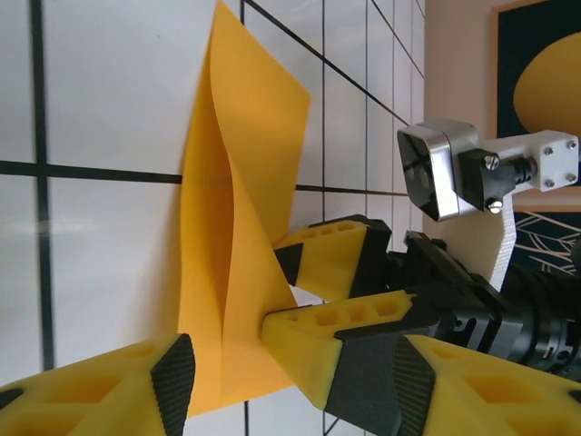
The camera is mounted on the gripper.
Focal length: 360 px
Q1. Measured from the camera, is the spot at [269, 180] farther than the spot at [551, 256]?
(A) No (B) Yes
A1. A

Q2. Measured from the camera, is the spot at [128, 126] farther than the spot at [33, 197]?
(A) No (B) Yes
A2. B

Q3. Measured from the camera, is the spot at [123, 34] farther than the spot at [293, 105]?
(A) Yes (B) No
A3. B

